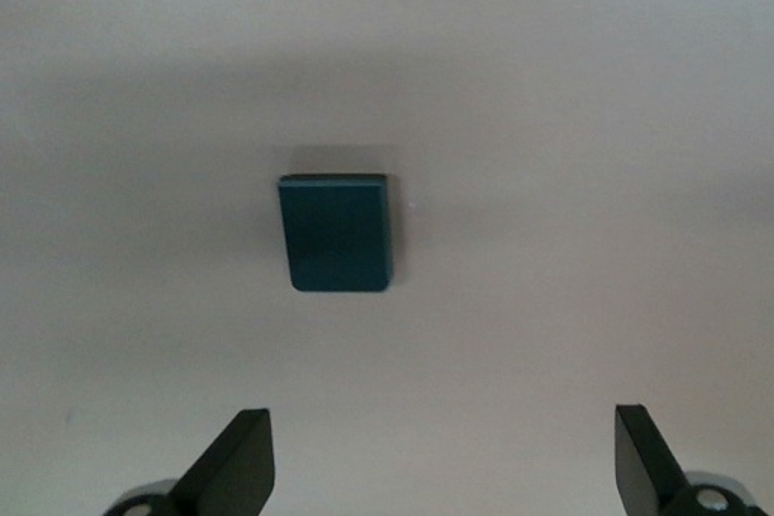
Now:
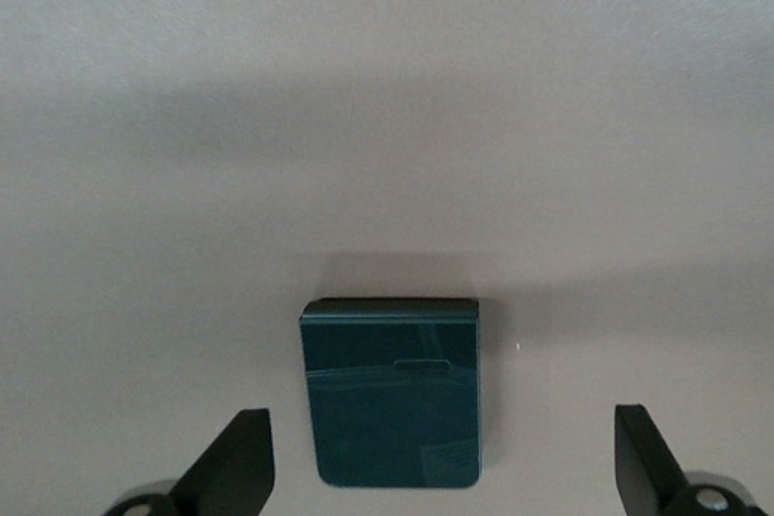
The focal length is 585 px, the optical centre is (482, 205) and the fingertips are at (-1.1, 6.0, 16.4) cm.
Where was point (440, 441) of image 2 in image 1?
[363, 262]
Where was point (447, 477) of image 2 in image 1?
[368, 285]
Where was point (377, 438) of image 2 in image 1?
[327, 259]
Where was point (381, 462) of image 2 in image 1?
[329, 275]
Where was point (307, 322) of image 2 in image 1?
[284, 185]
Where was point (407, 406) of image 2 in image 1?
[344, 239]
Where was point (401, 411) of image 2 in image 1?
[341, 242]
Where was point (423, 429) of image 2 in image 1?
[354, 254]
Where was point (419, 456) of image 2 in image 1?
[352, 271]
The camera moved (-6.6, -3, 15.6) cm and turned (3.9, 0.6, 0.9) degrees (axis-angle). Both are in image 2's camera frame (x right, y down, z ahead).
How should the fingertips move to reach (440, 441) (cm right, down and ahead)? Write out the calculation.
Match in image 1: (363, 262)
Lens distortion: small
Corrected for the turn = (363, 262) rotated by (-3.9, -0.6, -0.9) degrees = (357, 305)
Shift in y = 305 − 441 = -136 px
Pixels from centre = 305 − 205 = 100 px
Depth = (focal length × move down − pixels from centre × move ahead) ÷ shift = (585 × (-3) − 100 × 15.6) ÷ (-136) = (-1755 − 1560) ÷ (-136) = -3315 ÷ (-136) = 24.4 cm
Right of the camera = (x − centre x) × depth ÷ focal length = (440 − 482) × 24.4 ÷ 585 = -1.8 cm
Down from the camera = (y − centre y) × depth ÷ focal length = (441 − 205) × 24.4 ÷ 585 = 9.8 cm
From the fingertips = (right, down, depth) − fingertips = (-1.8, 9.8, 24.4) − (-1.1, 6.0, 16.4) = (-0.7, 3.8, 8.0) cm
Between the fingers? no
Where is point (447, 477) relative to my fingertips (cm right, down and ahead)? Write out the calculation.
Match in image 1: (368, 285)
Lens distortion: small
Corrected for the turn = (368, 285) rotated by (-3.9, -0.6, -0.9) degrees = (362, 328)
Shift in y = 328 − 477 = -149 px
Pixels from centre = 328 − 205 = 123 px
Depth = (focal length × move down − pixels from centre × move ahead) ÷ shift = (585 × (-3) − 123 × 15.6) ÷ (-149) = (-1755 − 1918.8) ÷ (-149) = -3673.8 ÷ (-149) = 24.7 cm
Right of the camera = (x − centre x) × depth ÷ focal length = (447 − 482) × 24.7 ÷ 585 = -1.5 cm
Down from the camera = (y − centre y) × depth ÷ focal length = (477 − 205) × 24.7 ÷ 585 = 11.5 cm
From the fingertips = (right, down, depth) − fingertips = (-1.5, 11.5, 24.7) − (-1.1, 6.0, 16.4) = (-0.4, 5.5, 8.3) cm
Between the fingers? no
